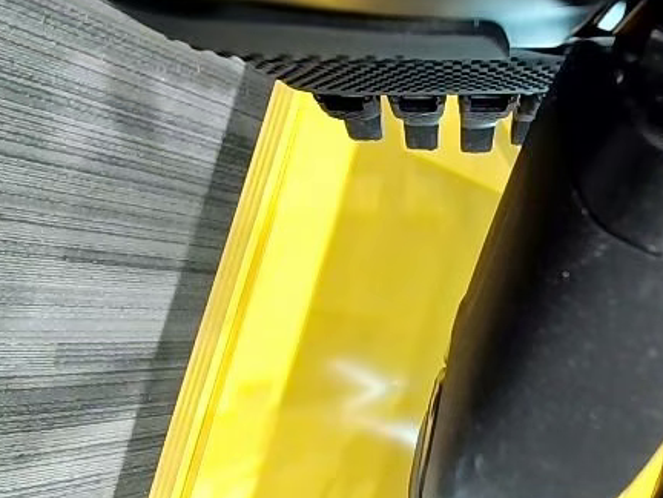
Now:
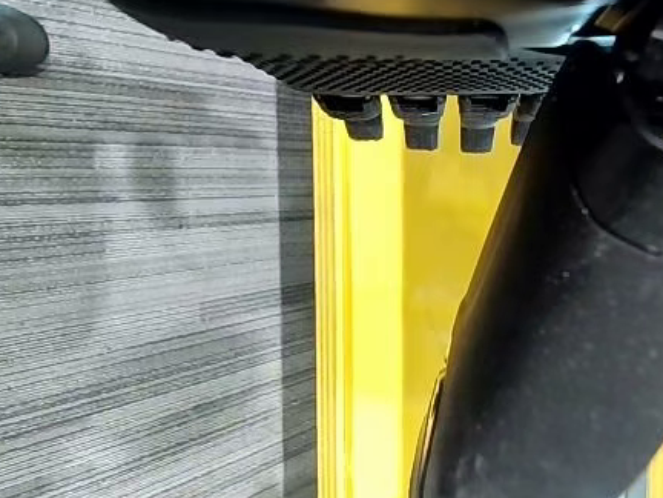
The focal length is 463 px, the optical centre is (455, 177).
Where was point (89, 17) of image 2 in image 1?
[37, 25]
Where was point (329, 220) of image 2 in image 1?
[221, 304]
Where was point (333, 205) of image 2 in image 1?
[230, 290]
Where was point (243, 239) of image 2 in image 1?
[132, 282]
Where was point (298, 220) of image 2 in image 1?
[201, 272]
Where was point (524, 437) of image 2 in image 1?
on the gripper
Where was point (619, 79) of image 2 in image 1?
on the gripper
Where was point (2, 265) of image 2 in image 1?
out of view
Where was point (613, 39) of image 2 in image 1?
on the gripper
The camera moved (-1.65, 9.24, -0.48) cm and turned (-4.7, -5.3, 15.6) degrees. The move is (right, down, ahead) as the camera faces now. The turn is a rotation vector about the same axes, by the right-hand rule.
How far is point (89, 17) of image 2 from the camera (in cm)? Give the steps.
In image 1: (37, 25)
Lens distortion: small
Corrected for the turn = (37, 25) rotated by (4.7, 5.3, -15.6) degrees = (74, 103)
Parallax in y = 103 - 17 = 86 px
Pixels from centre = 103 - 177 = -74 px
Depth = (focal length * move down - pixels from centre * move ahead) / parallax = (463 * 9.24 - (-74) * (-0.48)) / 86 = (4278.12 - 35.52) / 86 = 4242.6 / 86 = 49.3 cm
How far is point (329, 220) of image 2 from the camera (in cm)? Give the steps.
In image 1: (221, 304)
Lens distortion: small
Corrected for the turn = (221, 304) rotated by (4.7, 5.3, -15.6) degrees = (311, 309)
Parallax in y = 309 - 220 = 89 px
Pixels from centre = 309 - 177 = 132 px
Depth = (focal length * move down - pixels from centre * move ahead) / parallax = (463 * 9.24 - 132 * (-0.48)) / 89 = (4278.12 - (-63.36)) / 89 = 4341.48 / 89 = 48.8 cm
